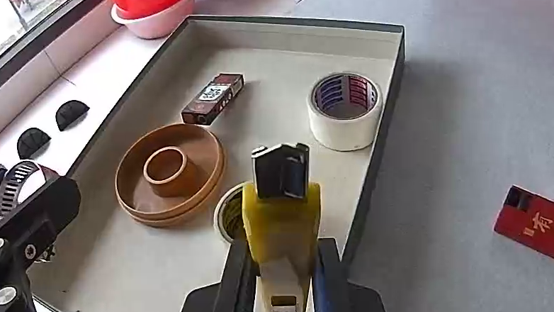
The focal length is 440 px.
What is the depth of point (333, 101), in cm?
32.6
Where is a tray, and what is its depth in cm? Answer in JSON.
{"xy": [295, 23], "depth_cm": 36.7}
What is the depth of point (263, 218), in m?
0.10
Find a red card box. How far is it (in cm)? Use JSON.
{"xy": [550, 225], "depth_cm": 22.8}
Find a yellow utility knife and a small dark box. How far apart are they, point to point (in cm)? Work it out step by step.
Yellow utility knife: pixel (280, 221), depth ≈ 9.9 cm
Small dark box: pixel (212, 97), depth ≈ 33.3 cm
Difference in the image plane ≈ 7.5 cm
Depth difference = 33.3 - 9.9 = 23.4 cm
Straight-line distance = √(difference in the image plane² + depth difference²) = √(7.5² + 23.4²) = 24.6 cm
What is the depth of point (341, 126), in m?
0.28
